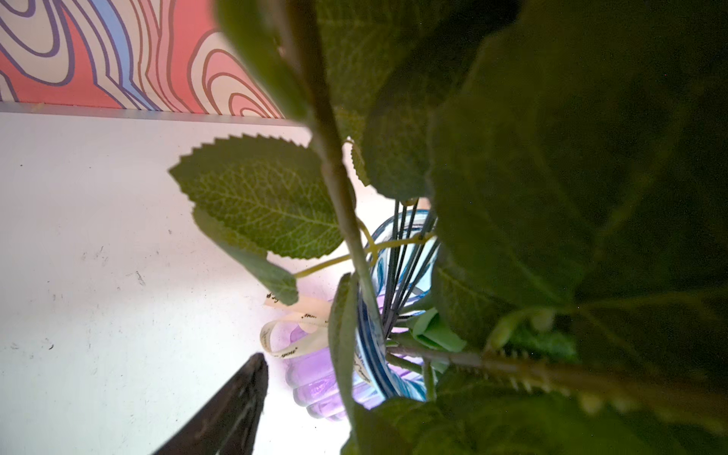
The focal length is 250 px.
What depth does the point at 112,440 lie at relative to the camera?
20.5 cm

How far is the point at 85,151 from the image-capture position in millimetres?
297

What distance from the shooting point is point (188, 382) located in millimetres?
239

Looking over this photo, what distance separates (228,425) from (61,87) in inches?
18.16

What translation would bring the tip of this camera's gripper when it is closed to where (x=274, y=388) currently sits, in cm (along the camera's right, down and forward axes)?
(-9.3, 10.8, 16.6)

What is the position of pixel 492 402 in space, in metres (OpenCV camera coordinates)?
(0.030, 0.039, 0.060)

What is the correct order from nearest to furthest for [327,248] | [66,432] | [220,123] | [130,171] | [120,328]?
[327,248] → [66,432] → [120,328] → [130,171] → [220,123]

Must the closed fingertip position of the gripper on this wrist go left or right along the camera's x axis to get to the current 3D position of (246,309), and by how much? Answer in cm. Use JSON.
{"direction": "left", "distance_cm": 13.3}

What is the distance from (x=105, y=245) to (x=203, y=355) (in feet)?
0.489

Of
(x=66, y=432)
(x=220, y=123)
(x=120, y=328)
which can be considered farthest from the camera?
(x=220, y=123)

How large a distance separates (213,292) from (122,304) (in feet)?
0.252

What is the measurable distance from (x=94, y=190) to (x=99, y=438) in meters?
0.229

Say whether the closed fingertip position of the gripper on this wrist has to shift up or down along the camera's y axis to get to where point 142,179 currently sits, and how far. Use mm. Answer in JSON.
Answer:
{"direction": "up", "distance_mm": 101}

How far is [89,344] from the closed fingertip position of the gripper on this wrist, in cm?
28.1

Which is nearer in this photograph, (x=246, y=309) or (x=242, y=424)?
(x=242, y=424)

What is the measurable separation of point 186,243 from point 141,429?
0.536 ft

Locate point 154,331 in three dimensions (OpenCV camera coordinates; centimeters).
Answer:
(-20.4, 9.8, 24.6)

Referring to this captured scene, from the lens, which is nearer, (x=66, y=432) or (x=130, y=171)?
(x=66, y=432)

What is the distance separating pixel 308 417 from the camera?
26.1 centimetres

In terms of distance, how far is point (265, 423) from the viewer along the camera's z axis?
24.6 centimetres

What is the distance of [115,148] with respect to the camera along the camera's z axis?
312mm

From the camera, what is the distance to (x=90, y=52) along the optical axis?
0.297m

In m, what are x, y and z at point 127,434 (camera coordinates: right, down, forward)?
(-0.195, 0.163, 0.209)

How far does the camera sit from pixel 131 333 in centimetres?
23.9

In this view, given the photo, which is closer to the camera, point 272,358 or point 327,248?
point 327,248

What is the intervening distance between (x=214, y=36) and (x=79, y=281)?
0.304m

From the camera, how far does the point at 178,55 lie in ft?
1.091
